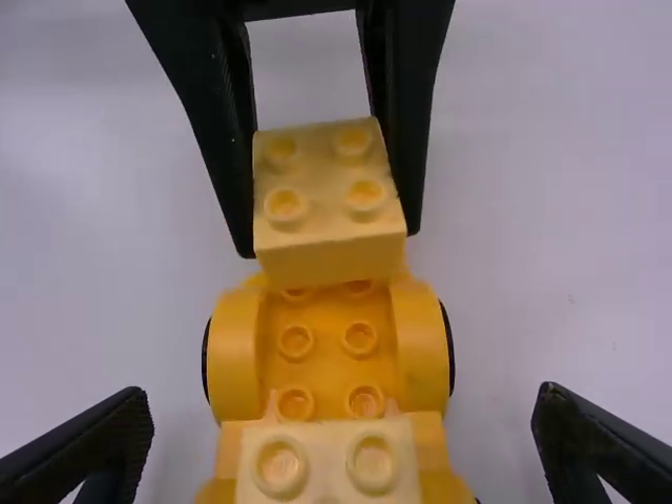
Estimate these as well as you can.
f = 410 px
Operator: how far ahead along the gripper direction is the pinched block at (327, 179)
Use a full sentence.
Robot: Counting only the direction the gripper points, the pinched block at (327, 179) is ahead of the jaw tips by 0.021 m.
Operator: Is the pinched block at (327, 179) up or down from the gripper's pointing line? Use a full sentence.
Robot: In the tool frame, the vertical direction toward the pinched block at (327, 179) is up.
